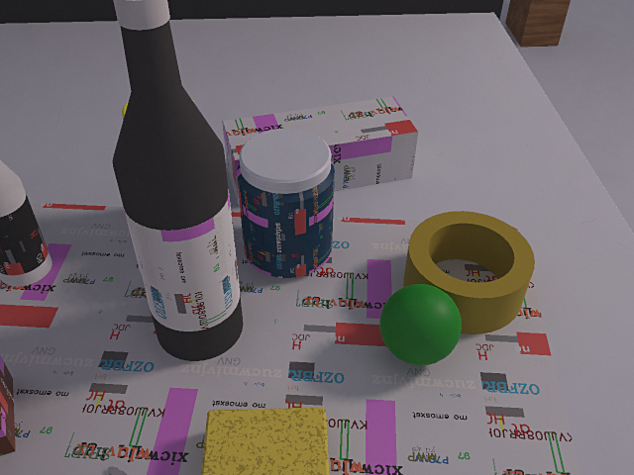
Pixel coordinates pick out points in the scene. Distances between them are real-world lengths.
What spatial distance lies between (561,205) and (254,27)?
56.2 cm

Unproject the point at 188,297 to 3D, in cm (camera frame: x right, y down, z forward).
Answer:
(-9.7, 4.6, 49.0)

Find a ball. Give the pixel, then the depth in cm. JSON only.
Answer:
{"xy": [420, 325], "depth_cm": 50.0}

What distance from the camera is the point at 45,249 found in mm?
609

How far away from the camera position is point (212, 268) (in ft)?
1.579

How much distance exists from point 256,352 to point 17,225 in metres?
0.237

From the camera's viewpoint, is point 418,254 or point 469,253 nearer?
point 418,254

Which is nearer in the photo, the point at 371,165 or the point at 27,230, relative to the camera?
the point at 27,230

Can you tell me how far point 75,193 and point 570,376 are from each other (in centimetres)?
53.1

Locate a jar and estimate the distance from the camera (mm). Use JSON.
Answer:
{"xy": [286, 202], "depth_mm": 544}

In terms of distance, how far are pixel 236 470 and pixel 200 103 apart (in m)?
0.532

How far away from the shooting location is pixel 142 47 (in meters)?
0.375

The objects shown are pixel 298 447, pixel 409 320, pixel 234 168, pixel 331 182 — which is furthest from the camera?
pixel 234 168

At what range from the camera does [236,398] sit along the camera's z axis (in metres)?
0.519

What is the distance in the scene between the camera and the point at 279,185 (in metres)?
0.537

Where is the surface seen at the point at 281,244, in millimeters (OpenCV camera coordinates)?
(-32, 7, 578)

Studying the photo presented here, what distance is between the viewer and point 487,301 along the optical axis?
538 mm

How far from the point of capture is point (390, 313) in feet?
1.692

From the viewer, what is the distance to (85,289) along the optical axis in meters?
0.603
